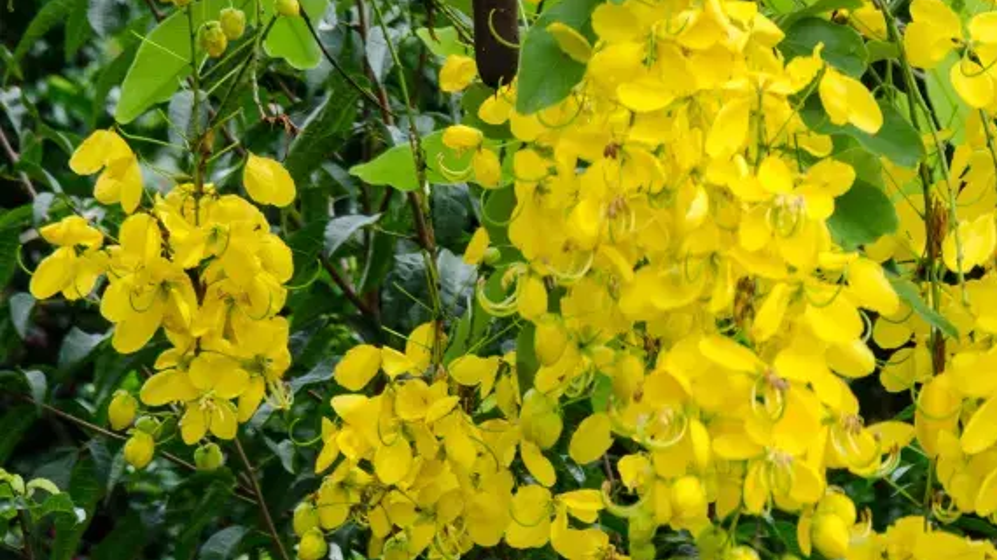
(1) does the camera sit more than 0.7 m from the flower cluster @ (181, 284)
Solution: yep
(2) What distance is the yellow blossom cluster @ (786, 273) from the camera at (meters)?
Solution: 1.41
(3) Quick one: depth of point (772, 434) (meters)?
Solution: 1.41
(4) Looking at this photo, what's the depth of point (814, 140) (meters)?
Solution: 1.44
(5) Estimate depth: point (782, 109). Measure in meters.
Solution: 1.43
